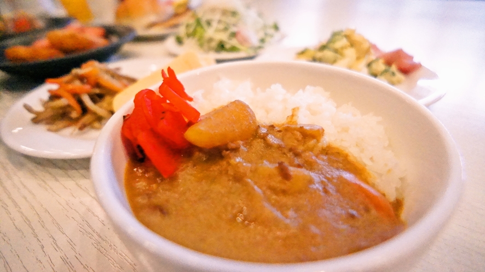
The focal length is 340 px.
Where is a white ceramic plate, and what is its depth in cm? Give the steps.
Position in the image: (410, 86)
Opposite edges: (264, 51), (444, 90)
Apparent size = √((444 - 264)² + (90 - 51)²) = 184 px
Physical size ≈ 13.0 cm
Distance = focal length · physical size / apparent size = 340 · 13.0 / 184 = 24.0 cm
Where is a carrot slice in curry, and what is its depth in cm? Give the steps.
Position in the image: (371, 196)
Opposite edges: (344, 172), (396, 218)
Apparent size = √((396 - 344)² + (218 - 172)²) = 69 px
Physical size ≈ 2.7 cm
Distance = focal length · physical size / apparent size = 340 · 2.7 / 69 = 13.3 cm
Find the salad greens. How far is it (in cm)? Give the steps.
Position in the image: (226, 30)
Opposite edges: (180, 30), (278, 30)
Apparent size = 278 - 180 = 98 px
Physical size ≈ 10.8 cm
Distance = focal length · physical size / apparent size = 340 · 10.8 / 98 = 37.5 cm
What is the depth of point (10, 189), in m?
0.19
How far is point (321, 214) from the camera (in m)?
0.12
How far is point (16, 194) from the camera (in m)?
0.18
